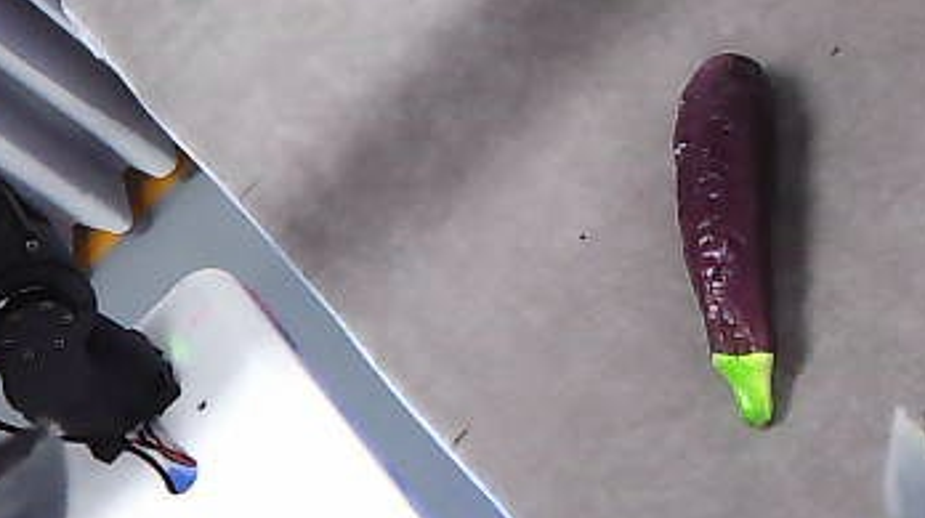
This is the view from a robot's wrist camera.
Query: How far to go forward till I'm level with the eggplant, in centimetres? Spell it out.
Result: Thirty-five centimetres.
Query: hmm, the eggplant... left of my hand or right?
Result: Right.
